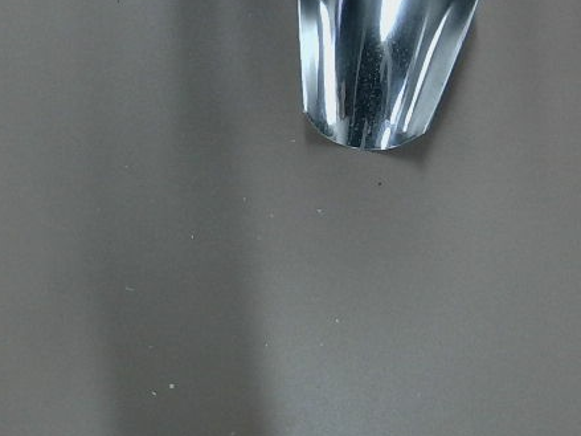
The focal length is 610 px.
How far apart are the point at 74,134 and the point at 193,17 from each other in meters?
0.098

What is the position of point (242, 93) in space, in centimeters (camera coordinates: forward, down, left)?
(35.4, -7.2, 2.8)

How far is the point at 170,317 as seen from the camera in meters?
0.358

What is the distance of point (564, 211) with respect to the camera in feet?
1.136

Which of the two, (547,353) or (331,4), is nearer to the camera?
(331,4)

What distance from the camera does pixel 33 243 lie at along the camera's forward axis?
1.183 ft

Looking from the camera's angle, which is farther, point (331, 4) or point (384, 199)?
point (384, 199)

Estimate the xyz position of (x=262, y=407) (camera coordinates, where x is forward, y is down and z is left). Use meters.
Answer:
(0.357, 0.109, 0.016)

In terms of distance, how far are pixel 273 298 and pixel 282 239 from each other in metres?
0.035

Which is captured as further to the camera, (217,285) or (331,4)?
(217,285)

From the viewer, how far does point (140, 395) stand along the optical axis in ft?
1.180

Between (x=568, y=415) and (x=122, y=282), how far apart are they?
265mm

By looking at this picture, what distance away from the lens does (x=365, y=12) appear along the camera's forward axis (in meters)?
0.323

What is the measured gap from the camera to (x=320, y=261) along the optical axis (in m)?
0.354

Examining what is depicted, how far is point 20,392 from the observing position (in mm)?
363

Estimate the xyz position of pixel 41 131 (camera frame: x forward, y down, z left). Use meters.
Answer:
(0.359, -0.051, 0.147)

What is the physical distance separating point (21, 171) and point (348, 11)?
0.211m

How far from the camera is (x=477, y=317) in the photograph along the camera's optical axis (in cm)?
35.0

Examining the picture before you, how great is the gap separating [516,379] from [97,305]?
0.244 meters

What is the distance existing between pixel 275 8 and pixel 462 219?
0.162 meters

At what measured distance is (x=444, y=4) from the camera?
0.318m
